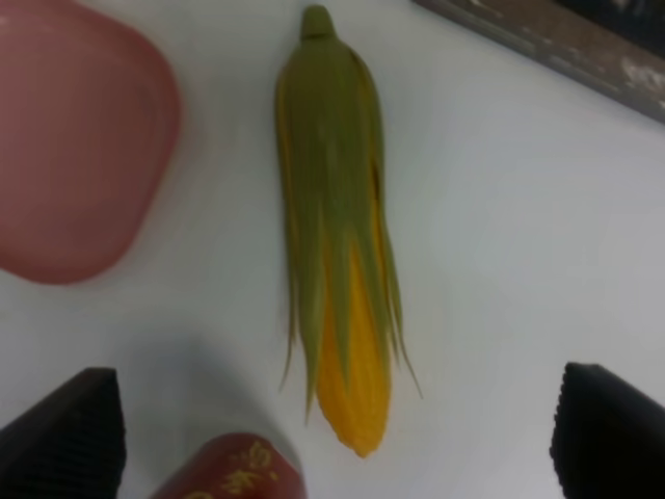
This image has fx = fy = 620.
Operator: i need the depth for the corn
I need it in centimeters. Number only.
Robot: 26.9
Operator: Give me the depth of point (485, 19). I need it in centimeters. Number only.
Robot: 28.3
